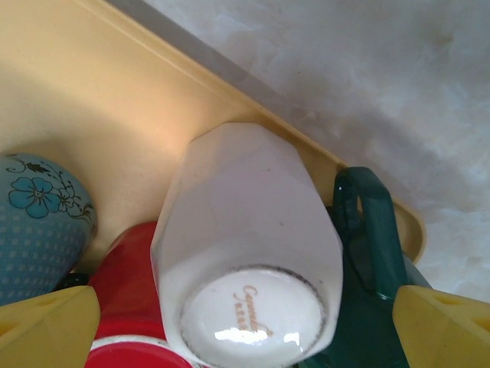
Prompt: Sliding the blue dotted mug at (48, 218) straight sideways out of the frame, which way is the longer trip, left or right?
1: left 2: right
Response: 2

Prompt: Does a push to the right in the image carry the blue dotted mug at (48, 218) toward or away from the dark green mug at (377, 266)?
1: toward 2: away from
Response: 1

Prompt: After rotating the image 180 degrees, does the dark green mug at (377, 266) appear to the left of the white mug at (247, 247)?
1: yes 2: no
Response: 1

Prompt: Suppose a leash fixed at the camera lets a toy go as far as the white mug at (247, 247) at most. Could the toy get to the dark green mug at (377, 266)?
1: no 2: yes
Response: 1

Prompt: Judging sizes from this photo as if everything were the same distance away, would you overestimate or underestimate the size of the white mug at (247, 247) relative to the dark green mug at (377, 266)?
1: overestimate 2: underestimate
Response: 1

Prompt: Is a rightward sweep from the image centre the one that risks meeting the tray at (101, 99)?
1: no 2: yes
Response: 1

